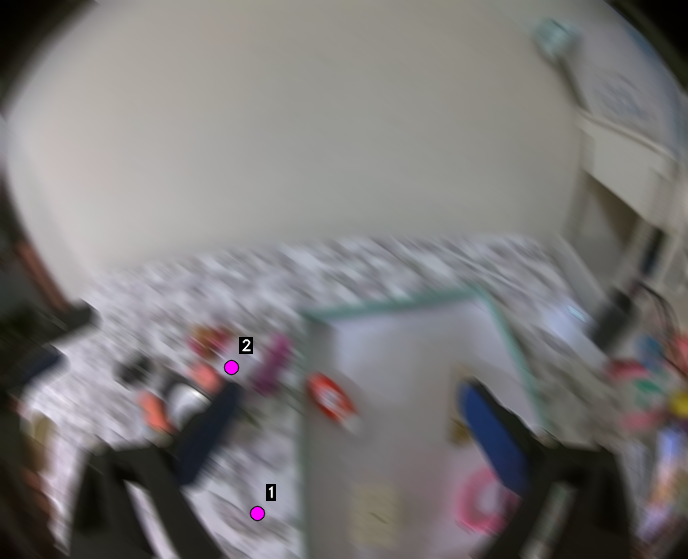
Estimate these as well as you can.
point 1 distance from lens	18.5 cm.
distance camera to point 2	26.7 cm.
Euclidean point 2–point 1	16.1 cm.
